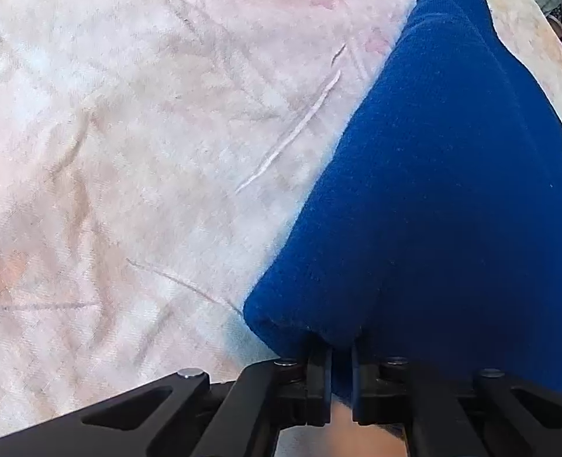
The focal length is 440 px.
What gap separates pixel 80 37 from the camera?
0.15m

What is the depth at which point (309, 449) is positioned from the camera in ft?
0.48

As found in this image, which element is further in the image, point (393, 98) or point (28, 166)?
point (393, 98)

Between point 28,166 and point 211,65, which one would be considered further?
point 211,65

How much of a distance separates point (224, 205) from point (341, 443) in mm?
102

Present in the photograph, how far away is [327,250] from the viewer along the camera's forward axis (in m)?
0.14

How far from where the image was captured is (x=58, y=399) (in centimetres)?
11.9

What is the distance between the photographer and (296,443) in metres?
0.14

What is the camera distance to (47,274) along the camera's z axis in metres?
0.13

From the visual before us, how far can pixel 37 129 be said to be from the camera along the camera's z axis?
13.7 centimetres

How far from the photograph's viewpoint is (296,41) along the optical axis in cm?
21.2

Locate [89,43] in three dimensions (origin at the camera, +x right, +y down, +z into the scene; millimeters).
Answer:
(-80, -74, 155)

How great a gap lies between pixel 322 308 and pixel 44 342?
90 millimetres

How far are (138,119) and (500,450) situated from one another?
6.14 inches

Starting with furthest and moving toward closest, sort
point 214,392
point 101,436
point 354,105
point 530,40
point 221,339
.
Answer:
point 530,40, point 354,105, point 221,339, point 214,392, point 101,436

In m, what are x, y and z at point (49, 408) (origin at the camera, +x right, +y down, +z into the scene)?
(-0.075, 0.055, 0.116)

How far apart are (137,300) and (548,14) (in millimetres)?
1932

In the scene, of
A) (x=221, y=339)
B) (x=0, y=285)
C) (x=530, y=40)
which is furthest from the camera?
(x=530, y=40)

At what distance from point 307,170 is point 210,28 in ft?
0.27

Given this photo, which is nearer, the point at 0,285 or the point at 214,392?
the point at 214,392

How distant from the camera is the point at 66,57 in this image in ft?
0.49

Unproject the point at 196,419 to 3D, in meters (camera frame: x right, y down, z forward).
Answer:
(-0.019, 0.040, 0.085)
